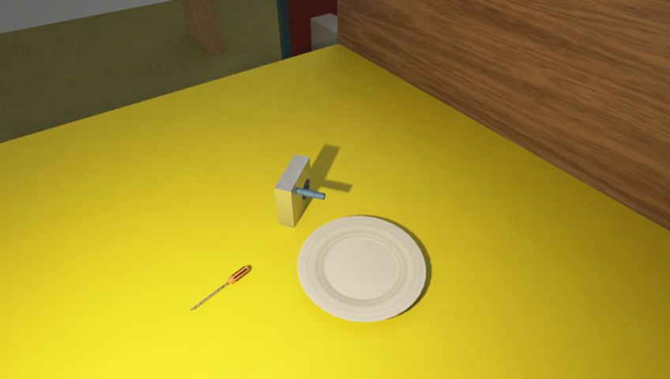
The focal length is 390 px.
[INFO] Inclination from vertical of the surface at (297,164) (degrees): 90
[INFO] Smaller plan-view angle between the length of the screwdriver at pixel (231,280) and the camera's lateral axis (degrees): 46
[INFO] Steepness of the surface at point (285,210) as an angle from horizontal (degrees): 90
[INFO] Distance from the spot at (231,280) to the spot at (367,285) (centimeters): 24
